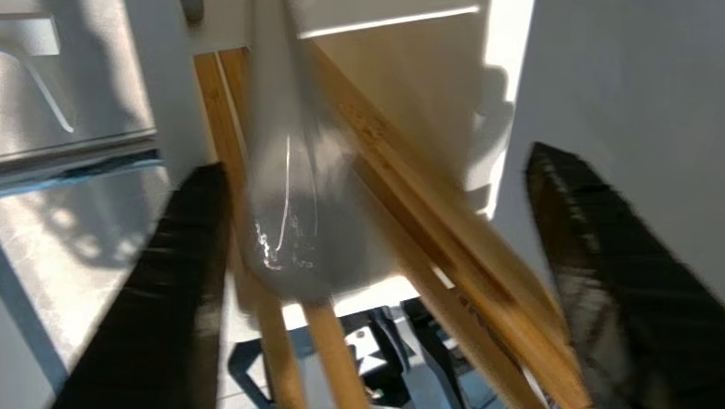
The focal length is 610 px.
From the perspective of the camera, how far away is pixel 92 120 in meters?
0.702

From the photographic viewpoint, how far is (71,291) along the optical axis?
849 mm

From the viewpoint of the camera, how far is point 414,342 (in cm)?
81.3

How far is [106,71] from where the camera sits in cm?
67.1

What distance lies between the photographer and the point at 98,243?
808mm

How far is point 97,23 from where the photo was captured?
636 mm

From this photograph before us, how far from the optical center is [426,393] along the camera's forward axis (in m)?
0.851
